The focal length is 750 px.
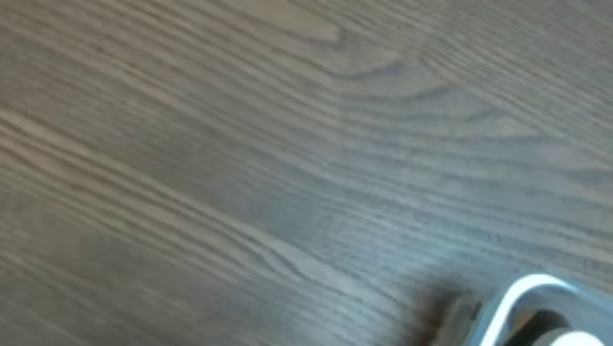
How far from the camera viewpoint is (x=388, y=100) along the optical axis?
43.0 centimetres

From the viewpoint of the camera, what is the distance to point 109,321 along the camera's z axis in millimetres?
399

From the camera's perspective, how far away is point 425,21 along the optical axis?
0.439m

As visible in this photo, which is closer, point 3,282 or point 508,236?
point 3,282

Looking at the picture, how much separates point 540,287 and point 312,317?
0.135m

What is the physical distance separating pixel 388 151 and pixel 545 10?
0.126m

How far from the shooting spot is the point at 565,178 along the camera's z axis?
43.3cm

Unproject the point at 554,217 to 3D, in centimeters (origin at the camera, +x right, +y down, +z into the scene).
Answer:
(14.3, 2.6, 42.9)

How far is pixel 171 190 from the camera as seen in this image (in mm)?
412

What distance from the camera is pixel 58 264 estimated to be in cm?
40.1

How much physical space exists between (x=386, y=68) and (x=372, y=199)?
7.5 centimetres

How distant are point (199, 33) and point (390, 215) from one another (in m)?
0.146

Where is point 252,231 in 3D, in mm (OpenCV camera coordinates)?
(-30, 33, 412)

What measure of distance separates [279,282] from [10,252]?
0.474 ft

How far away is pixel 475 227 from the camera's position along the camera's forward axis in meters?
0.424

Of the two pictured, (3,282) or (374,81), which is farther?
(374,81)

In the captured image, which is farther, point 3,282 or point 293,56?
point 293,56

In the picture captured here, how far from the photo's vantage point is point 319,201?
418 millimetres

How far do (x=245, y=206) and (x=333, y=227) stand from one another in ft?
0.163

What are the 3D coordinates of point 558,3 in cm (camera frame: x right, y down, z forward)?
(14.8, -9.8, 44.8)

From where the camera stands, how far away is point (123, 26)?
1.387 feet
